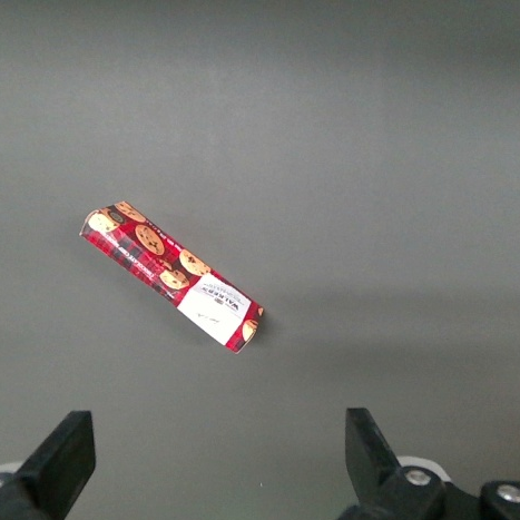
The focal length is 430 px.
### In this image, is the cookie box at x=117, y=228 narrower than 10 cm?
Yes.

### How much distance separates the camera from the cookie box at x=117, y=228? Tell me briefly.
The distance between the lens and the cookie box at x=117, y=228 is 50.3 cm.

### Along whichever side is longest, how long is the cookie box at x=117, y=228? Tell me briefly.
The length of the cookie box at x=117, y=228 is about 24.5 cm.

